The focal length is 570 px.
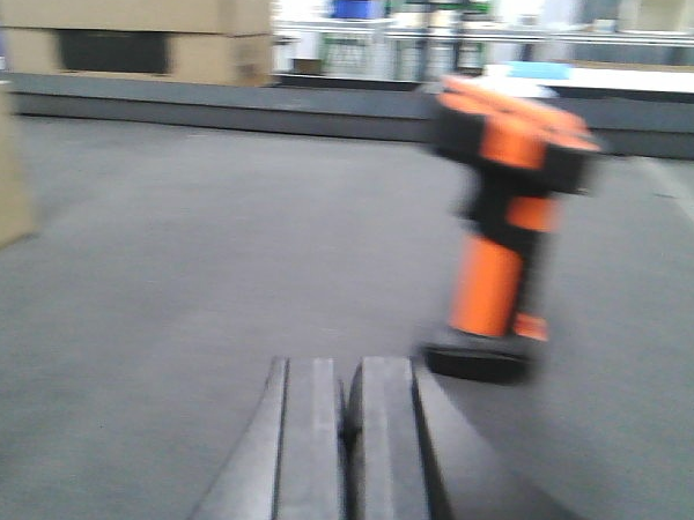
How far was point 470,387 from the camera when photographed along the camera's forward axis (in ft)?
1.205

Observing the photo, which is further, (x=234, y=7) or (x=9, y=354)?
(x=234, y=7)

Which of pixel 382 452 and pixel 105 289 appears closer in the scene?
pixel 382 452

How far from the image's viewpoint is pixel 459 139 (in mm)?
321

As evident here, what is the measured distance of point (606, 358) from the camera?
0.403 m

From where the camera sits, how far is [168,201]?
68.3 cm

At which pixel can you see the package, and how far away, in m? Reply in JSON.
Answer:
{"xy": [0, 169], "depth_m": 0.542}

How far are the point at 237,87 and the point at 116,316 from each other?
682 mm

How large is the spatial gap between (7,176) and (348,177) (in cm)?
40.4

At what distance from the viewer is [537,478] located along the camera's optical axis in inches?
11.88

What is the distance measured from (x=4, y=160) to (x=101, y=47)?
605 mm

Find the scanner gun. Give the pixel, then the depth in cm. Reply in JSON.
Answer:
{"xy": [503, 232], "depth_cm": 35.2}

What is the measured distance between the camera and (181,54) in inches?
41.88

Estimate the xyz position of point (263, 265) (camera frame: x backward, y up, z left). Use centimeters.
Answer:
(-52.8, -0.5, 7.7)

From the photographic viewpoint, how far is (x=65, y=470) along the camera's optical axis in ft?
0.984

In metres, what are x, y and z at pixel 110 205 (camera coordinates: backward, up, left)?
(-0.671, 0.064, 0.275)

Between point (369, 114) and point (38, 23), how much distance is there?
608mm

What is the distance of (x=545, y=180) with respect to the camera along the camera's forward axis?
1.053 ft

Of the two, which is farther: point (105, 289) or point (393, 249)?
point (393, 249)
